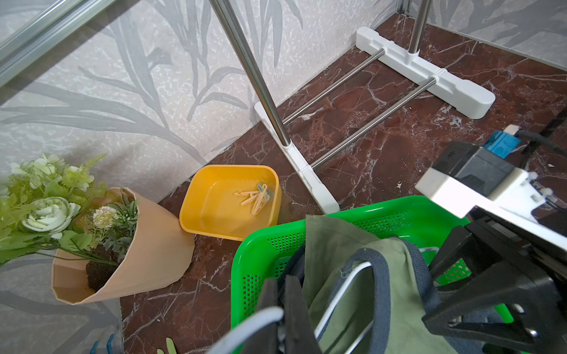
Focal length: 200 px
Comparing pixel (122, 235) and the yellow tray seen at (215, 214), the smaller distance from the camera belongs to pixel (122, 235).
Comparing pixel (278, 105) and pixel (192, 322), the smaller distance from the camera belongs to pixel (192, 322).
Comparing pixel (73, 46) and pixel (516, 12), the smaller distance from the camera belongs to pixel (73, 46).
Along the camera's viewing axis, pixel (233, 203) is 51.8 cm out.
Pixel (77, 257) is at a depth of 38.3 cm.
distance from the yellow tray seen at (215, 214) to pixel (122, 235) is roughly 19.2 cm
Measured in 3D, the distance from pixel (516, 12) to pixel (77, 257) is 108.3 cm.
